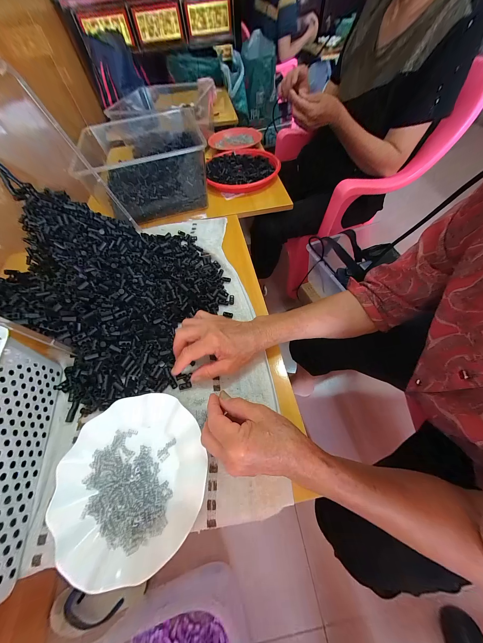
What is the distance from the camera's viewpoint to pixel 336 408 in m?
0.75

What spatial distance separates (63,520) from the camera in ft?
0.80

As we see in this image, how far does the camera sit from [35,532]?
0.25m

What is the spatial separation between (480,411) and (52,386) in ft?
1.84

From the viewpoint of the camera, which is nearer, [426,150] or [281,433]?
[281,433]

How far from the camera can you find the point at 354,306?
0.34 metres

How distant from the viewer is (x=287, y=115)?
3.205ft

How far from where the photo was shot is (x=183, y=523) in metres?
0.23

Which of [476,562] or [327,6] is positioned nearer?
[476,562]

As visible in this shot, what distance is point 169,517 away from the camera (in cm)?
24.1

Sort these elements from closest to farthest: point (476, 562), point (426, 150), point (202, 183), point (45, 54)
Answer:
1. point (476, 562)
2. point (202, 183)
3. point (426, 150)
4. point (45, 54)

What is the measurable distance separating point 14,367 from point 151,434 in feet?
0.64

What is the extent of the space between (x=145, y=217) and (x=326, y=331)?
1.746ft

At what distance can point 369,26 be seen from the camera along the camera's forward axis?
570mm

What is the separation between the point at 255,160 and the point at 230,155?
0.293 feet

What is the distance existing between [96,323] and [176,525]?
0.965ft

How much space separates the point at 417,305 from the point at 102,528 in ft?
1.62

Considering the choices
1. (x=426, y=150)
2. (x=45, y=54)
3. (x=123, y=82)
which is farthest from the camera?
(x=45, y=54)

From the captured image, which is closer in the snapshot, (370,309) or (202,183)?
(370,309)

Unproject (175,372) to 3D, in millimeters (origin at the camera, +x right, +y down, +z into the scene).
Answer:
(-99, 77, 309)

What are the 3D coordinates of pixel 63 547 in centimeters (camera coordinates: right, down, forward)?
(-19.6, 24.9, 22.9)

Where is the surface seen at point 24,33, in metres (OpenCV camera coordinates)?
(-1.100, -1.465, 1.052)

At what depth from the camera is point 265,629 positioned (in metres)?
0.50
